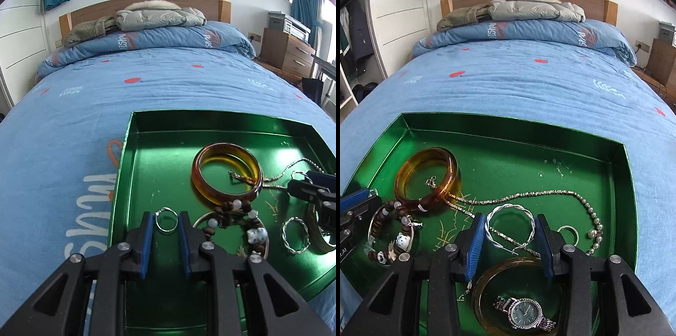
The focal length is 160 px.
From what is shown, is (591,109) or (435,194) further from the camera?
(591,109)

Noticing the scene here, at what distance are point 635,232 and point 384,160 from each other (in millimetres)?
293

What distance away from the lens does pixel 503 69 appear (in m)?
0.351

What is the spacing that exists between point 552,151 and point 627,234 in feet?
0.374

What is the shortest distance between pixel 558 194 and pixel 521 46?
2.351 ft

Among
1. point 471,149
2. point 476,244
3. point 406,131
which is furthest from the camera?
point 406,131

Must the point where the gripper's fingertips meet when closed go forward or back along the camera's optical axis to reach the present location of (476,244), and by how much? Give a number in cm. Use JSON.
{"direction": "back", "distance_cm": 4.3}

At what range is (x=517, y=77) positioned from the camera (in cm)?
31.3

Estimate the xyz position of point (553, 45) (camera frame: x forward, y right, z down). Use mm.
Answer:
(622, 232, -644)

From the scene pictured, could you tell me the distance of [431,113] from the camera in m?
0.181

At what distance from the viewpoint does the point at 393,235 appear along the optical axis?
0.118 meters

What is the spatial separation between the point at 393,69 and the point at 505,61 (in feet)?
3.926

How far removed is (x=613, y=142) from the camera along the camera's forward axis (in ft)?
0.450

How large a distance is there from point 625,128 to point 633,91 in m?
0.270

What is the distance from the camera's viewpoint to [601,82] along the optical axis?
33.0 cm

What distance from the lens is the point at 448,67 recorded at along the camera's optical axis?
41.1 centimetres

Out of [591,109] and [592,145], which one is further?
[591,109]

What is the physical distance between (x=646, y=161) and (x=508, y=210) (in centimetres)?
20.7

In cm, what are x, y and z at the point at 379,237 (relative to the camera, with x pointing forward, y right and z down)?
(11.5, -13.7, 7.1)

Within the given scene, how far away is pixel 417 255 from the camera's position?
4.26 inches

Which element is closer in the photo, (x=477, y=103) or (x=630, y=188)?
(x=630, y=188)

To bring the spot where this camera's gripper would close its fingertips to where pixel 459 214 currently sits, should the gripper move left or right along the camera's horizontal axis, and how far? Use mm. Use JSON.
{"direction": "left", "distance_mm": 46}

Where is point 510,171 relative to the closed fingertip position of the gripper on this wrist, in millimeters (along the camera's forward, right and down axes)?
(31, -1, -40)

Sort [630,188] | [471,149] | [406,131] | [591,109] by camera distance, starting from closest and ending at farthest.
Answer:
[630,188] → [471,149] → [406,131] → [591,109]

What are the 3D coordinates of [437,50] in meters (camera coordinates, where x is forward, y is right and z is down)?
(0.752, -0.461, -0.775)

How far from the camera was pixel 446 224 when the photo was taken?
0.127 m

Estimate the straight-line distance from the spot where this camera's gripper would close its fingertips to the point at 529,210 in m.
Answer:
0.019
